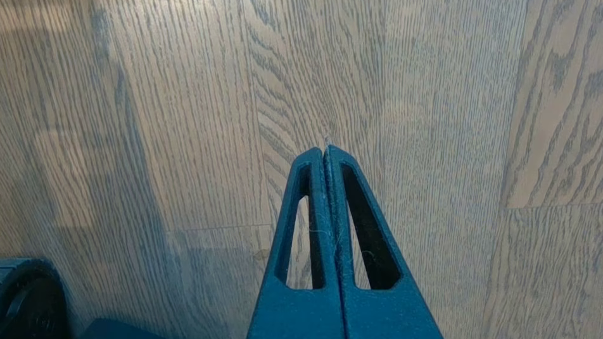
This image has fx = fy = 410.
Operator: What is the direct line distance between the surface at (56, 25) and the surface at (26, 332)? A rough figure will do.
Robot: 31 cm.
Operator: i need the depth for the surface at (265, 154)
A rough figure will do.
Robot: 42 cm.
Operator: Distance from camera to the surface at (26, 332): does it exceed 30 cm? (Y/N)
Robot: Y.
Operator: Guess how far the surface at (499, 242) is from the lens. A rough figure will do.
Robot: 46 cm.
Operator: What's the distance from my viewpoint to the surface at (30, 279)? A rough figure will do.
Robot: 44 cm.
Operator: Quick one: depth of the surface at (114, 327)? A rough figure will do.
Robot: 48 cm.
